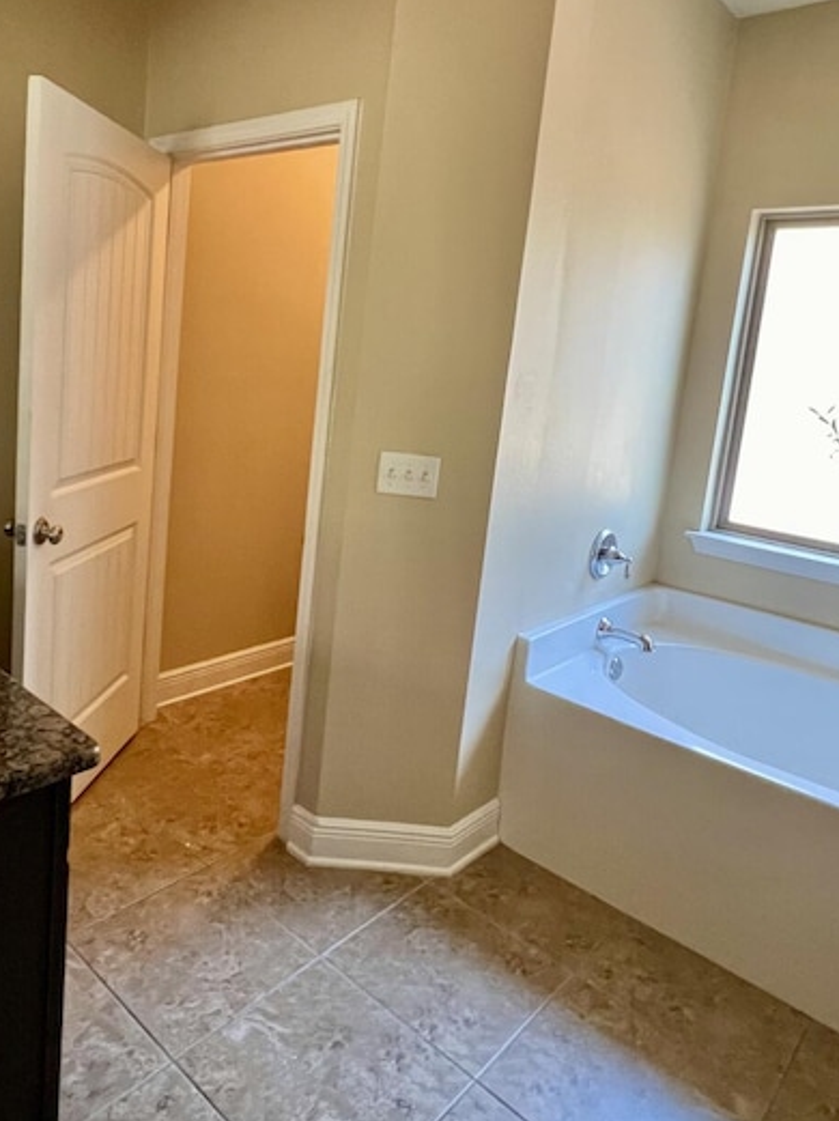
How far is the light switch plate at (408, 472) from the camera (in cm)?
199.3
